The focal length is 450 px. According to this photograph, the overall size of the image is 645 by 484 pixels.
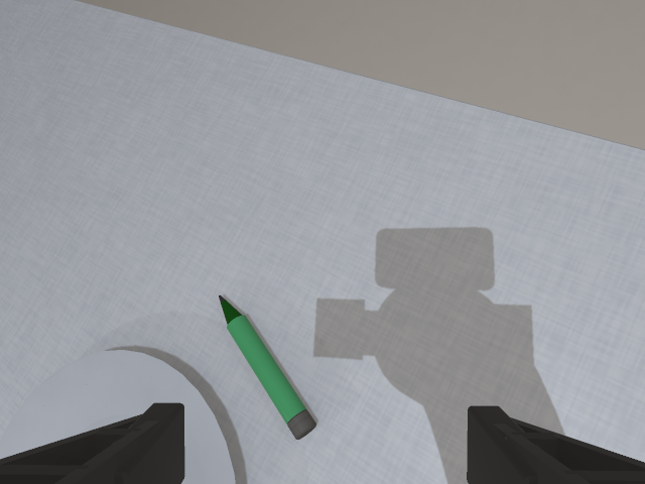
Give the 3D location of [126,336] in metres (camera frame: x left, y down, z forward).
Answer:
(0.179, 0.086, 0.412)

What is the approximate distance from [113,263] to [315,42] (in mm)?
1430

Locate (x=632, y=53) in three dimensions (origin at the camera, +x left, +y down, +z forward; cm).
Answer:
(-86.8, -52.6, 126.5)

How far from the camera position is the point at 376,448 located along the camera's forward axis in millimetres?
316

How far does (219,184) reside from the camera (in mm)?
427

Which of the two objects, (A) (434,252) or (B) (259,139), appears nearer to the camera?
(A) (434,252)

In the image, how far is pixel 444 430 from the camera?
1.002 feet

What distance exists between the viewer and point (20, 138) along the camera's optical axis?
0.544m

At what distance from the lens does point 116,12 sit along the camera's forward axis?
1.814ft

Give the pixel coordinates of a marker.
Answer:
(268, 372)

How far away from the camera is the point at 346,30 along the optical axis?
161.8 cm

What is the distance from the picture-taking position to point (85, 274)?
45.0 cm

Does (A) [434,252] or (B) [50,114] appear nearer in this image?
(A) [434,252]

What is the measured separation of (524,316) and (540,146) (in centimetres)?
12.8

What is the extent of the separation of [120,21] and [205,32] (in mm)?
1455

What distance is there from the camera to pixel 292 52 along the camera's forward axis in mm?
1670

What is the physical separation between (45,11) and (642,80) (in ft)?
4.604

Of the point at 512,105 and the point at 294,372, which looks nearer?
the point at 294,372
